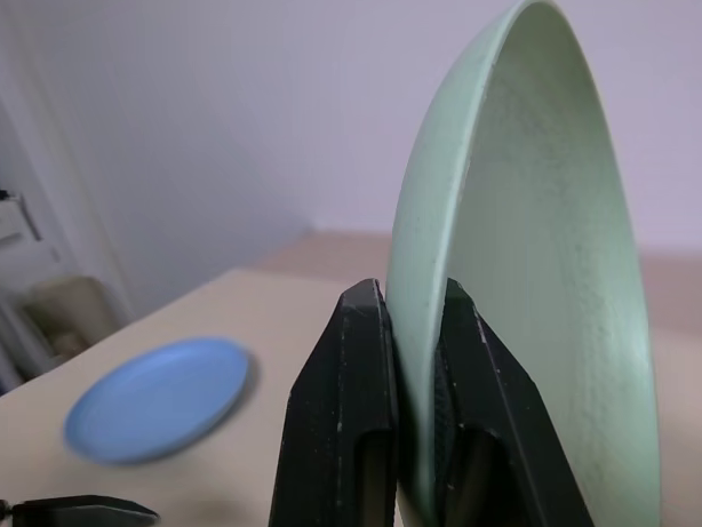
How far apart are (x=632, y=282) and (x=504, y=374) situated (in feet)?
0.571

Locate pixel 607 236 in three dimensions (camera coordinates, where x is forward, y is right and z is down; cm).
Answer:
(19.8, 11.3, -1.2)

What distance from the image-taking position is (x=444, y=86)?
0.284ft

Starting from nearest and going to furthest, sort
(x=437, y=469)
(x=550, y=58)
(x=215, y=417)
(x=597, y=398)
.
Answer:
(x=437, y=469) < (x=550, y=58) < (x=597, y=398) < (x=215, y=417)

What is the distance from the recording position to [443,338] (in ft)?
0.222

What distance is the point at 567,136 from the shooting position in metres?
0.172

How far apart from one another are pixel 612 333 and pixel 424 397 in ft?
0.562

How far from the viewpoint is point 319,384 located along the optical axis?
63 millimetres

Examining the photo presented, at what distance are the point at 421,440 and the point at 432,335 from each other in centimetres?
1.5

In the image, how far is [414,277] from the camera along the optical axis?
0.071 meters

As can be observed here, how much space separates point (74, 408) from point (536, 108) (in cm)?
52.8

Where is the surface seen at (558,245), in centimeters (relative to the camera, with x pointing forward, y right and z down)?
(18.2, 8.4, -0.7)

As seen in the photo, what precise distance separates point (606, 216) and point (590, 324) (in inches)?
1.87

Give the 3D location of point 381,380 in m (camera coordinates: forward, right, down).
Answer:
(0.062, 0.004, 0.016)

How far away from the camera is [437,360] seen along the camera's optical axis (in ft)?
0.218

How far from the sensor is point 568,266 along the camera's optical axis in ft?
0.619

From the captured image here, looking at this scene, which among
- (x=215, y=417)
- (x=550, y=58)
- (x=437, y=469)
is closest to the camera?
(x=437, y=469)

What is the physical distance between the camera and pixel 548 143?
167 millimetres

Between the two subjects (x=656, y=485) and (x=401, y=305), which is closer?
(x=401, y=305)

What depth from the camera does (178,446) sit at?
1.355 ft

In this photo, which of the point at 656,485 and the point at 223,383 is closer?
the point at 656,485

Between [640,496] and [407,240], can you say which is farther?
[640,496]
